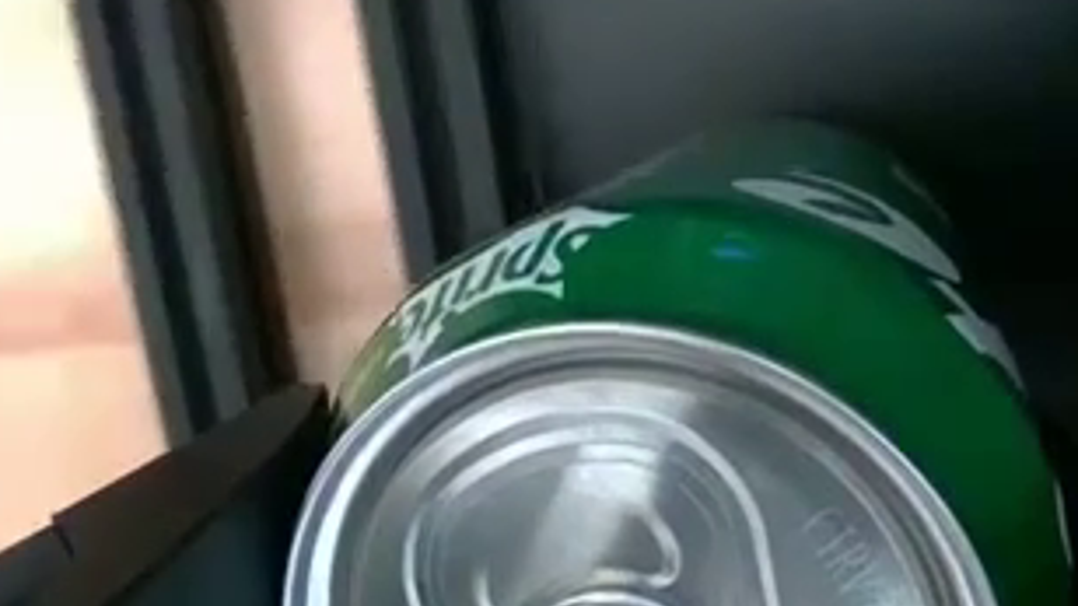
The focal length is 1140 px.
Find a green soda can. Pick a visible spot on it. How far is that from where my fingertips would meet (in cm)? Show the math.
Where the fingertips would meet: at (678, 447), depth ~ 11.0 cm
Green soda can: at (677, 593), depth ~ 8.1 cm
Ahead = object depth - fingertip depth = 8.1 - 11.0 = -2.9 cm
Right of the fingertips ~ -0.3 cm
Down from the fingertips ~ 0.5 cm
Distance = sqrt(ahead**2 + right**2 + down**2) = sqrt((-2.9)**2 + (-0.3)**2 + 0.5**2) = 3.0 cm
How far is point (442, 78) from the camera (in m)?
0.190
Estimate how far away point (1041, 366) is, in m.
0.188
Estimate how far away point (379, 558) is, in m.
0.086
